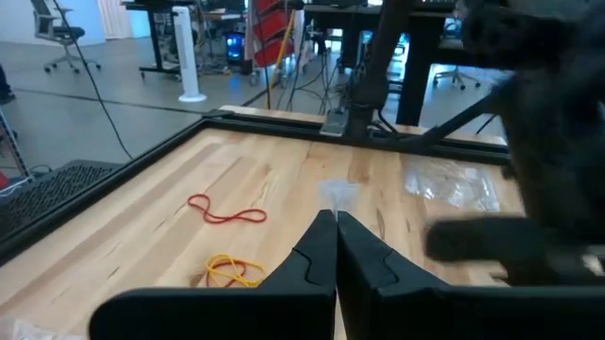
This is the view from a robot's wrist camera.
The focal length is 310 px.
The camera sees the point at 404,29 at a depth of 50.0 cm.
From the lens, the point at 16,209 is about 68.7 cm away.
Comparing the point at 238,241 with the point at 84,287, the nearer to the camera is the point at 84,287.
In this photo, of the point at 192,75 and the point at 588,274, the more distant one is the point at 192,75.
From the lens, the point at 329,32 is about 107.3 cm away.
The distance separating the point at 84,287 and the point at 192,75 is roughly 357.8 cm.
